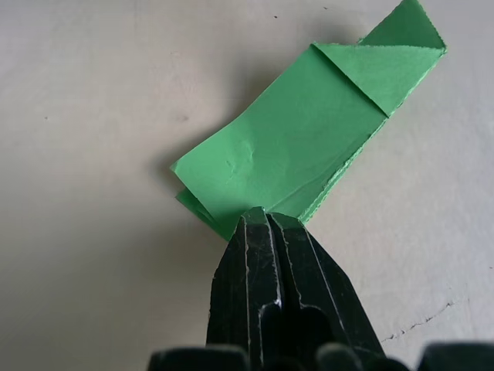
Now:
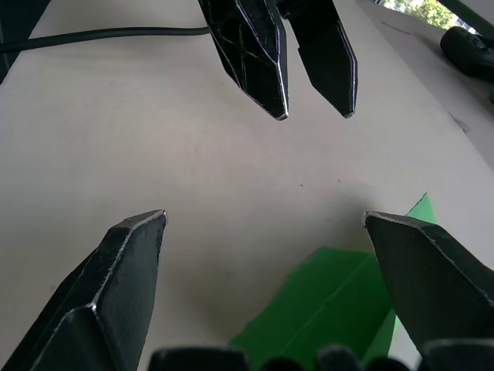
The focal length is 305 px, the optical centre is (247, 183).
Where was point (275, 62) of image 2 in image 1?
moved
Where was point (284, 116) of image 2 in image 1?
moved
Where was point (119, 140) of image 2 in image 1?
out of view
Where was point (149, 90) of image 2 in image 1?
out of view
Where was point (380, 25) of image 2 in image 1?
out of view
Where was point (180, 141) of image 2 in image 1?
out of view
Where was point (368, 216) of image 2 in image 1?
on the gripper
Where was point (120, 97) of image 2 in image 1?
out of view
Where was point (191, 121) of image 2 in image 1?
out of view
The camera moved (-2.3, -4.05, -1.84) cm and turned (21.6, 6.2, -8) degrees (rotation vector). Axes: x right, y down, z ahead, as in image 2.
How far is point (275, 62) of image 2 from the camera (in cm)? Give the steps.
Match in image 1: it moved, so can't triangulate
Depth by eye ≈ 9.9 cm
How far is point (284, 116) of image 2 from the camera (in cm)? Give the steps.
Match in image 1: it moved, so can't triangulate
Depth by eye ≈ 10.5 cm
